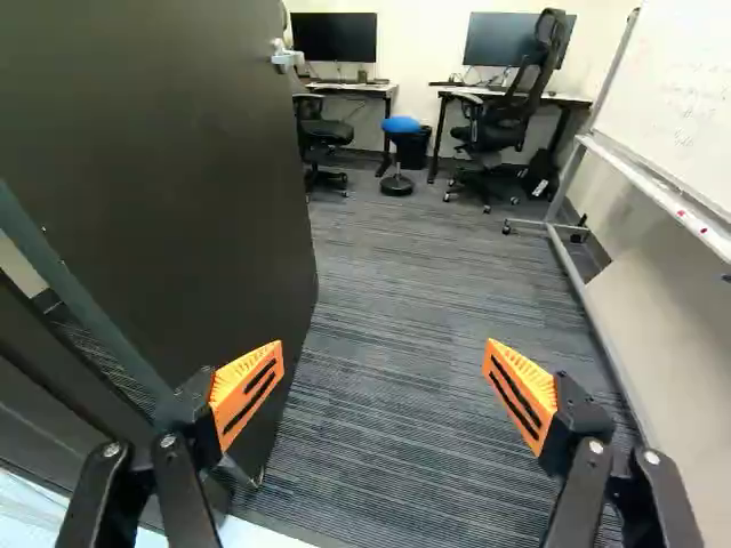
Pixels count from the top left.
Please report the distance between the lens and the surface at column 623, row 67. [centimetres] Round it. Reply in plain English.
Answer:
129 centimeters or so.
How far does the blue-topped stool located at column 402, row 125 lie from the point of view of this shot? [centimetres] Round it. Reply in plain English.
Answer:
Looks like 215 centimeters.
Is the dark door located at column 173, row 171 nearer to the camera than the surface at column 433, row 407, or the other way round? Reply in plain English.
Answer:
The dark door located at column 173, row 171 is in front.
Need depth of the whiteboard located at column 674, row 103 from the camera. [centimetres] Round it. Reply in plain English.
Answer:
Its depth is about 94 centimeters.
